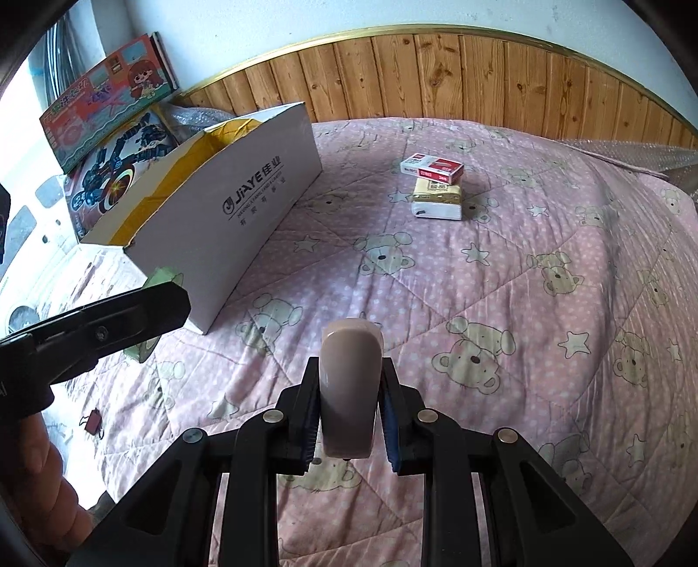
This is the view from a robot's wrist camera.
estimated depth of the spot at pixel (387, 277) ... 9 in
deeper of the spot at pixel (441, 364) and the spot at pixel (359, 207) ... The spot at pixel (359, 207)
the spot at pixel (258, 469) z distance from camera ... 2 in
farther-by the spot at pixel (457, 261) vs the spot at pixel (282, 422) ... 6 in
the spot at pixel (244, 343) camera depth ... 9 in
